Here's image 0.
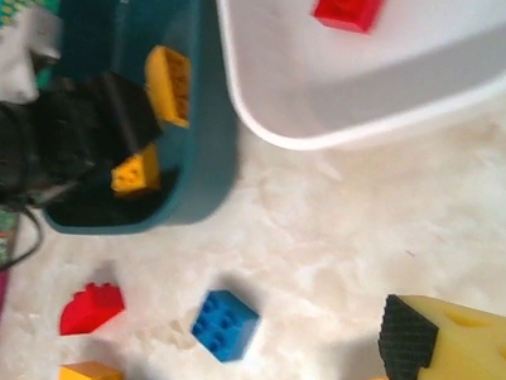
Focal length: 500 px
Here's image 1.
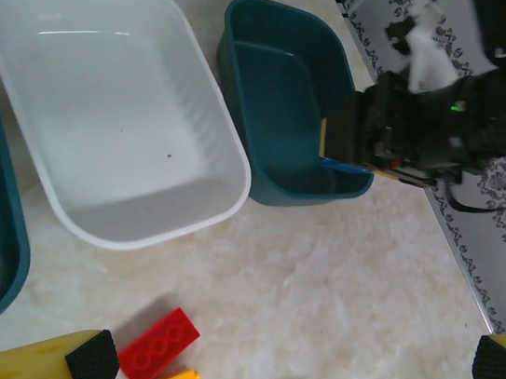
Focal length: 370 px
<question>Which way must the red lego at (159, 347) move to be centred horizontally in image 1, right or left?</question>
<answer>right</answer>
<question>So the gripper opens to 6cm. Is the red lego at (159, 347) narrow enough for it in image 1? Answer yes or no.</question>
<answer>Yes</answer>
